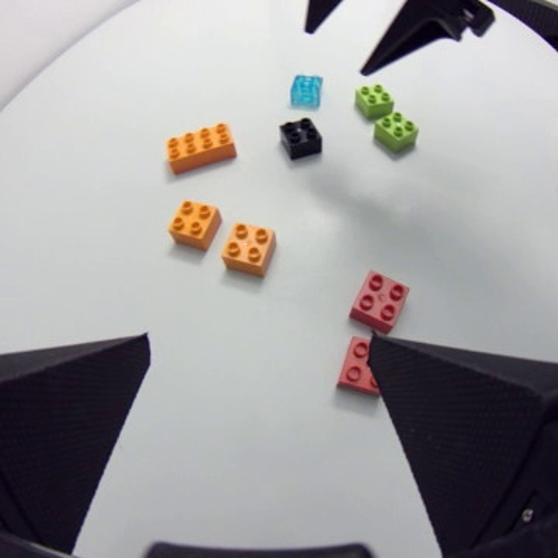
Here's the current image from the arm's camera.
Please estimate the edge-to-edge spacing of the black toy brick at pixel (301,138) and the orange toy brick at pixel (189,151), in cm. 4.3 centimeters
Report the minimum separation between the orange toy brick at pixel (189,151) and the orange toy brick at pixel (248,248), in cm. 9.0 centimeters
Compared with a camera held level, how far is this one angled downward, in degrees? 65°
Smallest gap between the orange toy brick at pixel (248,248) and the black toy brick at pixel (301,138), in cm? 8.6 centimeters
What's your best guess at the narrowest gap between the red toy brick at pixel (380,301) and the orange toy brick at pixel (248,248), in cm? 6.6 centimeters
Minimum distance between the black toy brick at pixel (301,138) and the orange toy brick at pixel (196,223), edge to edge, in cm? 8.6 centimeters
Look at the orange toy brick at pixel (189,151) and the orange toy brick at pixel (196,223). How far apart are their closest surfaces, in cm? 5.2 centimeters
